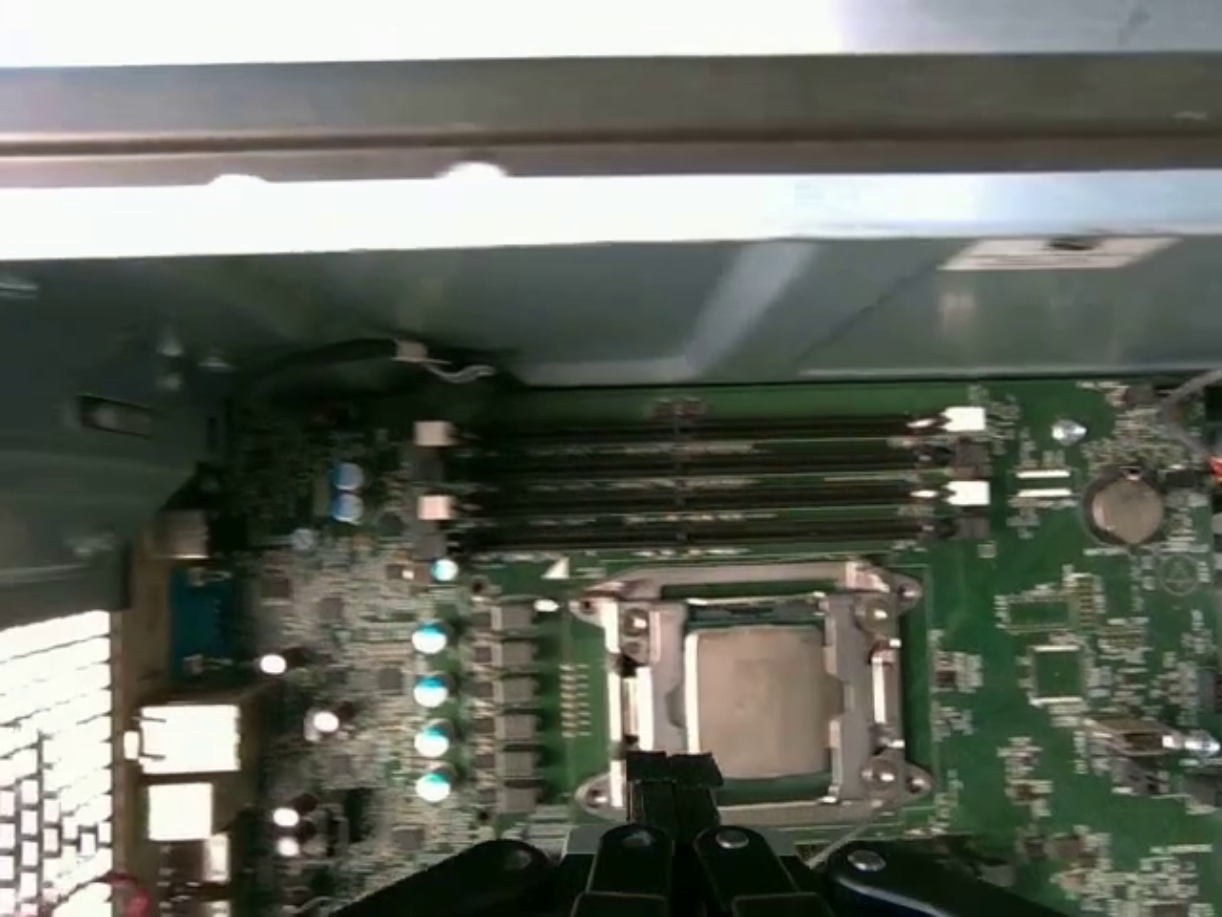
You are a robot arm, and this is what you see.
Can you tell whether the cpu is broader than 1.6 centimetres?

yes

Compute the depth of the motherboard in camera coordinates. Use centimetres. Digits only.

22.5

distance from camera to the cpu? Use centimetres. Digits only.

21.3

